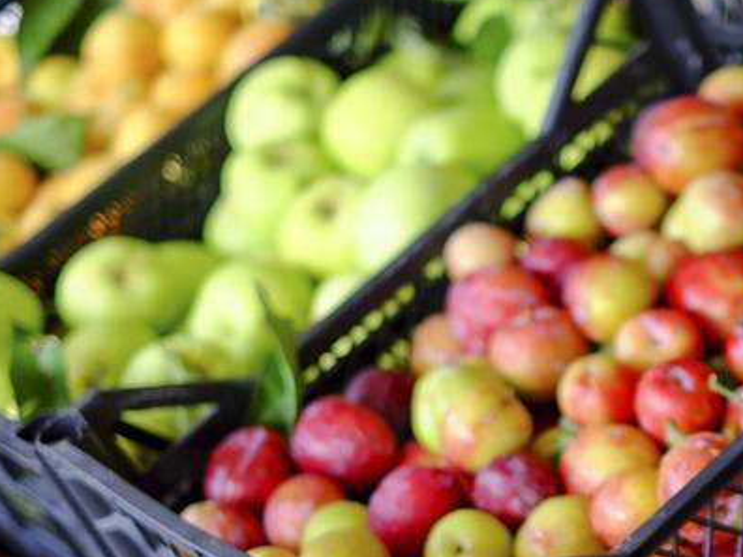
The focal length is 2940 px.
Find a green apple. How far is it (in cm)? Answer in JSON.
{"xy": [122, 284], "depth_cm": 155.0}
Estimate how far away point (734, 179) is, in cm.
140.1
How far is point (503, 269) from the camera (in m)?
1.41
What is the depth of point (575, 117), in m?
1.48
